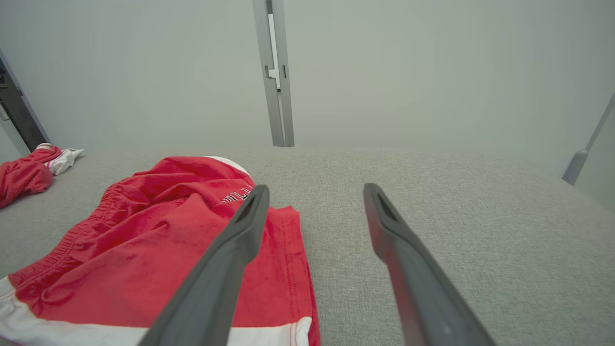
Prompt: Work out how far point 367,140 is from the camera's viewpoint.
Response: ~79.0 centimetres

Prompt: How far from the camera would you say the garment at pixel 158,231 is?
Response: ~23.0 centimetres

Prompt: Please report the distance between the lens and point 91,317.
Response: ~19.3 centimetres

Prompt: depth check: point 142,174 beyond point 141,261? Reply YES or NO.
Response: YES

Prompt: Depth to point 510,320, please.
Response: ~18.3 centimetres

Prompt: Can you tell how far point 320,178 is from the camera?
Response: ~37.1 centimetres

